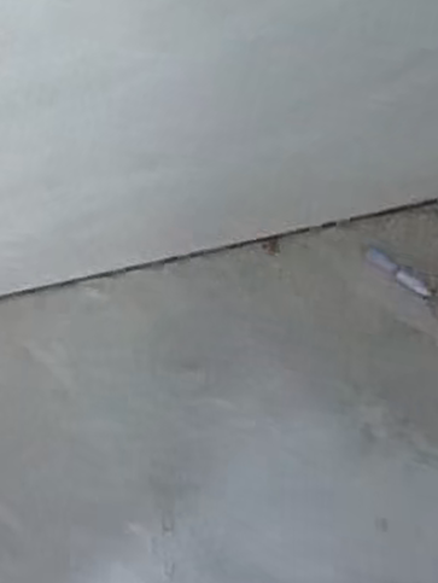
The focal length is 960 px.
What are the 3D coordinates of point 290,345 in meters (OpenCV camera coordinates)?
(0.069, 0.052, 0.961)

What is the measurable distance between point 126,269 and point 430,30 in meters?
0.454

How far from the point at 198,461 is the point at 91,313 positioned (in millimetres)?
178

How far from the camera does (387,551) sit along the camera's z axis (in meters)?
0.912

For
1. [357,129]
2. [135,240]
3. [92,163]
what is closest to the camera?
[92,163]

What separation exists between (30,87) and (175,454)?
1.615ft

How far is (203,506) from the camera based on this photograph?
3.015 ft

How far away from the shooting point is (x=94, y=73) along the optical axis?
0.520 m

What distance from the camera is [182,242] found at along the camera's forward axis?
3.077 ft

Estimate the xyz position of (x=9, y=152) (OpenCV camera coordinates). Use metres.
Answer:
(-0.135, -0.089, 0.608)

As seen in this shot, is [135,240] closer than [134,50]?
No

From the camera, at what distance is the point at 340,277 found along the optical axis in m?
0.978

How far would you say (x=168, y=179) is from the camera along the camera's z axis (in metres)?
0.746

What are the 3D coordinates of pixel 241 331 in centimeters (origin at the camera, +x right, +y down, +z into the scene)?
(2.2, 3.8, 96.3)

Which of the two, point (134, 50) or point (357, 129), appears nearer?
point (134, 50)

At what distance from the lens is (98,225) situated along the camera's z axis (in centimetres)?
81.0

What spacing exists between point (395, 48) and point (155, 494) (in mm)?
500

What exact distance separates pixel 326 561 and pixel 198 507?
0.124 meters

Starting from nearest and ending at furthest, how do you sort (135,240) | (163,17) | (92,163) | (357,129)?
(163,17) < (92,163) < (357,129) < (135,240)

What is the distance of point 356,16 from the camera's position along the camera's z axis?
541 mm

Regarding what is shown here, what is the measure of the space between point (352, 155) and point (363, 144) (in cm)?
2.2

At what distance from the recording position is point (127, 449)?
3.062 feet
